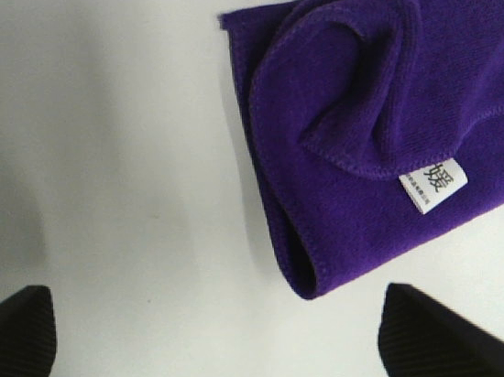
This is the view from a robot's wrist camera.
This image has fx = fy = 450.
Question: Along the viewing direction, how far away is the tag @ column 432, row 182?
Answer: 22.1 centimeters

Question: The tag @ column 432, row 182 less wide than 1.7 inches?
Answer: yes

